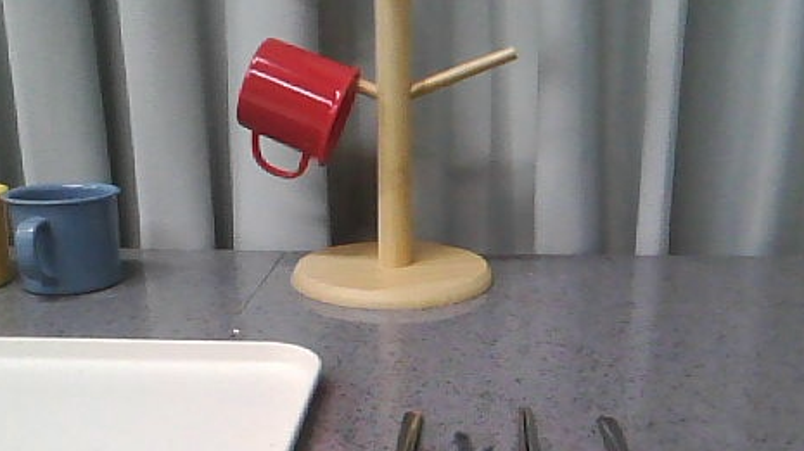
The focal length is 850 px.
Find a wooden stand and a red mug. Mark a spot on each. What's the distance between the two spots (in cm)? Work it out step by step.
Wooden stand: pixel (393, 272), depth ≈ 63.3 cm
Red mug: pixel (298, 94), depth ≈ 55.4 cm
Offset across the image ≈ 12.7 cm
Depth offset = 63.3 - 55.4 = 7.9 cm
Straight-line distance = sqrt(offset across the image^2 + depth offset^2) = sqrt(12.7^2 + 7.9^2) = 15.0 cm
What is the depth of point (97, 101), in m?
0.698
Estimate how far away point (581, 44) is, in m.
0.671
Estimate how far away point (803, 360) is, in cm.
49.7
